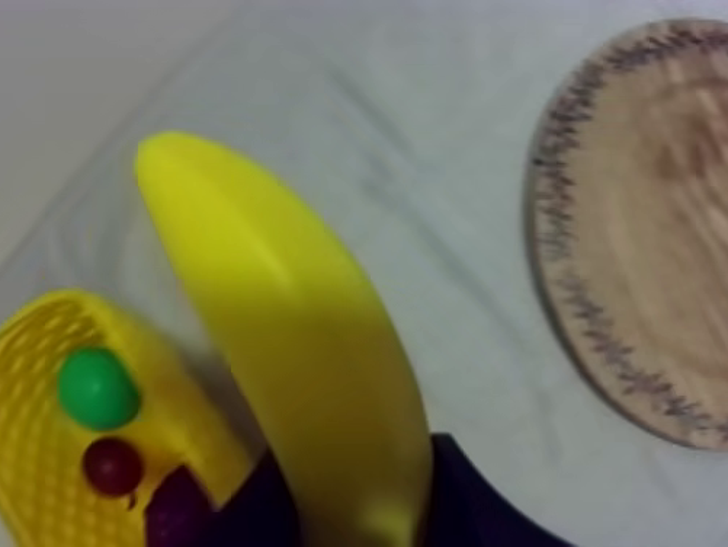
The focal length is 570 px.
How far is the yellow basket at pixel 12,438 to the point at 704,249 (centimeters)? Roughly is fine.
The segment joining the yellow basket at pixel 12,438 and the point at 704,249 has a length of 54 centimeters.

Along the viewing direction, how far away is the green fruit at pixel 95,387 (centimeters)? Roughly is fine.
The camera sees the green fruit at pixel 95,387 at a depth of 37 centimeters.

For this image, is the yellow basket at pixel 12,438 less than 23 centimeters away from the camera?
No.

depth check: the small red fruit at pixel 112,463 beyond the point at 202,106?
No.

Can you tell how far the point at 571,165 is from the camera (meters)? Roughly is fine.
The z-distance from the camera to the point at 571,165 is 0.37 meters.

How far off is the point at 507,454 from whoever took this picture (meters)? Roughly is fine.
Measured from the camera, the point at 507,454 is 0.37 meters away.

